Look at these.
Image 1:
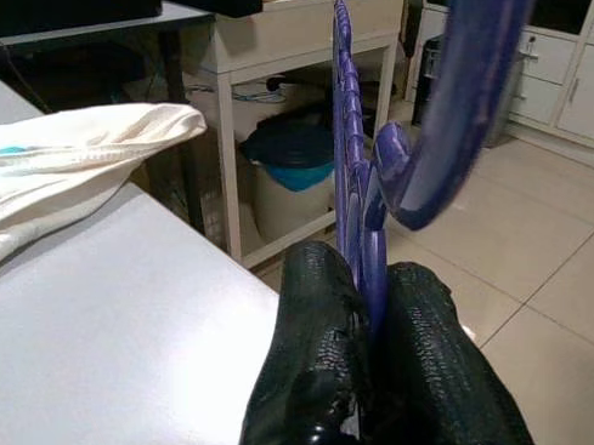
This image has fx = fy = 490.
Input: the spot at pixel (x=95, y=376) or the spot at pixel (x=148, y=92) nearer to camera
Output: Looks like the spot at pixel (x=95, y=376).
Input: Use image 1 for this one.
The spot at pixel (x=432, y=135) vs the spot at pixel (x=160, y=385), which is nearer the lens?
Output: Pretty sure it's the spot at pixel (x=432, y=135).
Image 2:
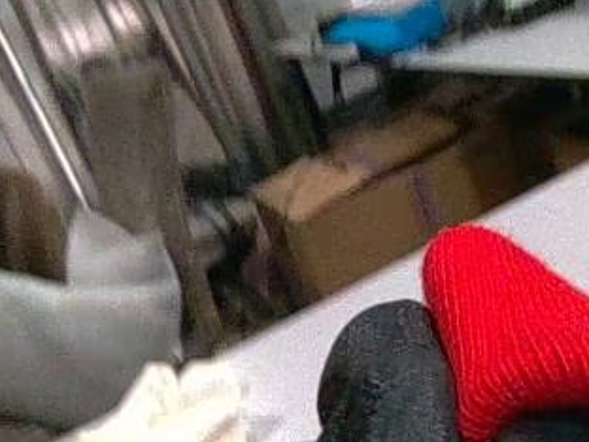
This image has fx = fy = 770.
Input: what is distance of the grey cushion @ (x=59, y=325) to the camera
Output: 109.5 centimeters.
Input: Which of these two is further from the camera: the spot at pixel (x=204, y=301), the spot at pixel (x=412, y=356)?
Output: It would be the spot at pixel (x=204, y=301).
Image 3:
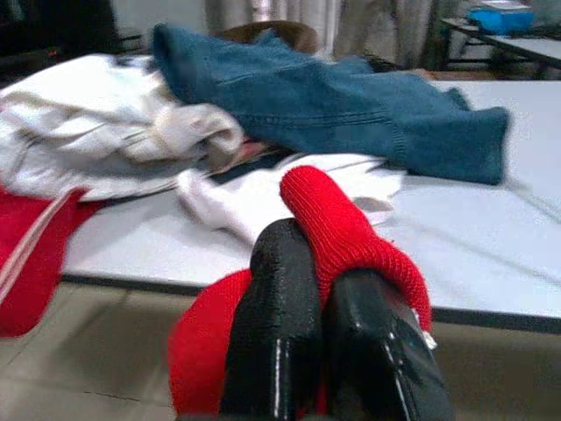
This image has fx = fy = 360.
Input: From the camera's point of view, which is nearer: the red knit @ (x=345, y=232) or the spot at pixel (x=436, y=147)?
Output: The red knit @ (x=345, y=232), it seems.
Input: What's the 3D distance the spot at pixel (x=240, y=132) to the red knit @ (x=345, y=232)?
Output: approx 31.0 centimeters
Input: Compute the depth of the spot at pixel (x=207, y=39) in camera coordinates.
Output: It's about 35.4 centimeters away.
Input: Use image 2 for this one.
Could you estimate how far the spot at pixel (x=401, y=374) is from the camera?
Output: I'd estimate 6.9 centimeters.
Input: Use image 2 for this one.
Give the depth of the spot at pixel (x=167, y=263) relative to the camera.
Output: 120.6 centimeters or so.
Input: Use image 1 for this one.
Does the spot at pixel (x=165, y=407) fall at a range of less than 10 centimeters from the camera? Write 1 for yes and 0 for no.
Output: 0
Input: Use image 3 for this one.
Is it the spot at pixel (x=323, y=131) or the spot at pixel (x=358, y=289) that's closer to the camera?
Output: I'd say the spot at pixel (x=358, y=289).
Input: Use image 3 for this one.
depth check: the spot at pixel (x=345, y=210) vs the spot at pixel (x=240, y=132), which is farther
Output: The spot at pixel (x=240, y=132) is more distant.
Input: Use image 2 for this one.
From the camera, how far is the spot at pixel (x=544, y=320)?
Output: I'd estimate 6.9 centimeters.
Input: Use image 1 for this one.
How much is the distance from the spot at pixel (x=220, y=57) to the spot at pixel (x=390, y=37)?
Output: I'd say 45.2 centimeters.
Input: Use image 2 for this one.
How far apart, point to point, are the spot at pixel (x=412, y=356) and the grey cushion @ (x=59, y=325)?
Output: Best guess: 108.3 centimeters.
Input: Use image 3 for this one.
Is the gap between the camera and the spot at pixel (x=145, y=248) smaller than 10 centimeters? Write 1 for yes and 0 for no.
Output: 0
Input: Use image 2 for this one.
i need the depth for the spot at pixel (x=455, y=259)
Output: Roughly 8.6 centimeters from the viewpoint.
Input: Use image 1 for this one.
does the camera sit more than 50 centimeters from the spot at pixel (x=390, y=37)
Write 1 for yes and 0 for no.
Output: 1
